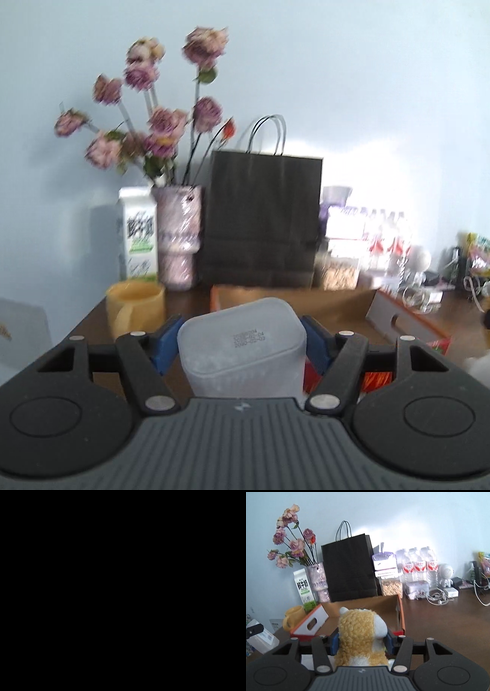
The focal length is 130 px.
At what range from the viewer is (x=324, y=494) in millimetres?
607

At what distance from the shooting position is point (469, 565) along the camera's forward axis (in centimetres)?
57.4

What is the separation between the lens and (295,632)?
35.1 centimetres

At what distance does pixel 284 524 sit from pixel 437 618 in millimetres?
807

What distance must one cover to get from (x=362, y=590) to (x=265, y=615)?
122.7 cm

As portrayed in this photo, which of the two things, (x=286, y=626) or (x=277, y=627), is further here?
(x=277, y=627)

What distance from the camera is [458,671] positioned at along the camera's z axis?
43 millimetres

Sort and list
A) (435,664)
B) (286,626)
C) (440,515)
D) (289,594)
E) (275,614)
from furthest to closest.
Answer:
(275,614) → (289,594) → (440,515) → (286,626) → (435,664)

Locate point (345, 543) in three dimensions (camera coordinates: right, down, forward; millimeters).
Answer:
(-108, -235, 599)

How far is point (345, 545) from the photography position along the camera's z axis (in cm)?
60.2

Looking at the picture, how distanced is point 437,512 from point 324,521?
64.4 centimetres

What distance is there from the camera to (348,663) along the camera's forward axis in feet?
0.320

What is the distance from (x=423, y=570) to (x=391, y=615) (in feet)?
0.974

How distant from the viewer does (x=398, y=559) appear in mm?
649

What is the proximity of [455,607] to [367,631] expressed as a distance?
0.463m

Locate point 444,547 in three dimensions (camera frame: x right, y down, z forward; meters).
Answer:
(0.411, -0.241, 0.585)

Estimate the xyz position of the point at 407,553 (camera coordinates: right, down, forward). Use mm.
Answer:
(201, -193, 621)

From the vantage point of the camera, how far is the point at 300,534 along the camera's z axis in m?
0.725

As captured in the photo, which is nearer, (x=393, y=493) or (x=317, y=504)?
(x=393, y=493)

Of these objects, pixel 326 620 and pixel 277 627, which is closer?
pixel 326 620

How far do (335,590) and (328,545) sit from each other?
24.4 cm

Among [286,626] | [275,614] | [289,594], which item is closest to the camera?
[286,626]

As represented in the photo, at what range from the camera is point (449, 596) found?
1.637ft
